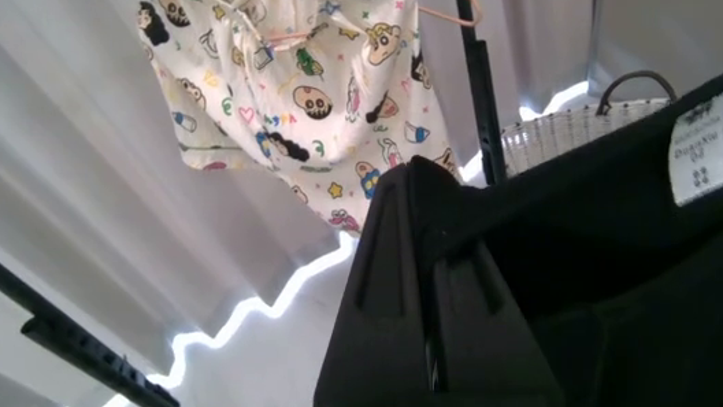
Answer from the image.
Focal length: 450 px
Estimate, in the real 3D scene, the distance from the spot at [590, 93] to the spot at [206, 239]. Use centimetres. Approx. 149.5cm
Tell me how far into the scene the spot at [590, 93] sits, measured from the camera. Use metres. Approx. 1.707m
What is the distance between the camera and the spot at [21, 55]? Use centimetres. Approx. 78.7cm
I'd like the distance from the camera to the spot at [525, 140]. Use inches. Approx. 40.7in
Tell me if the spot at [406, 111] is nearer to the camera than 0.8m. Yes
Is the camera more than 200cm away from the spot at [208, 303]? No
